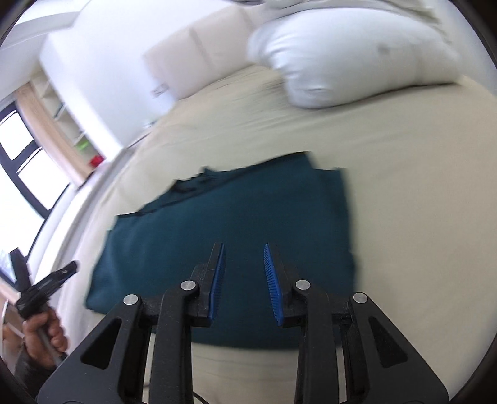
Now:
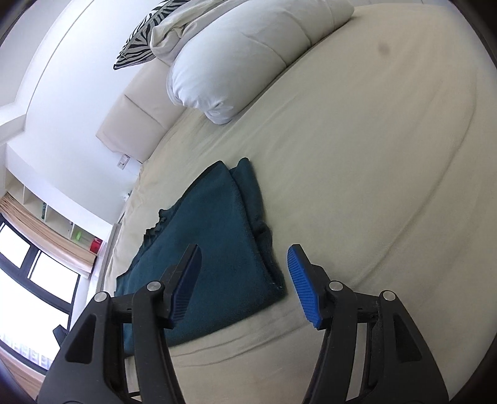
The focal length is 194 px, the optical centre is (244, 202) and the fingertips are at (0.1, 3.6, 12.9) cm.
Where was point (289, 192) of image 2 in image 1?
[389, 235]
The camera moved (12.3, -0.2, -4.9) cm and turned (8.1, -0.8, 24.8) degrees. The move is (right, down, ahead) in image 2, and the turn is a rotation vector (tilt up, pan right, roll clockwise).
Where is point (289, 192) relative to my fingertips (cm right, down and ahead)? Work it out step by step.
Same point in image 1: (389, 235)
Lens distortion: too large to triangulate
Depth ≈ 22.9 cm
Right of the camera = (x - centre x) * depth / focal length = (289 - 244) * 22.9 / 194 = 5.3 cm
Down from the camera = (y - centre y) * depth / focal length = (192 - 202) * 22.9 / 194 = -1.2 cm
From the fingertips = (right, down, depth) - fingertips = (5.3, -1.2, 22.9) - (0.1, 3.6, 12.9) = (5.2, -4.8, 10.0) cm
Would the fingertips close on that exact spot? no
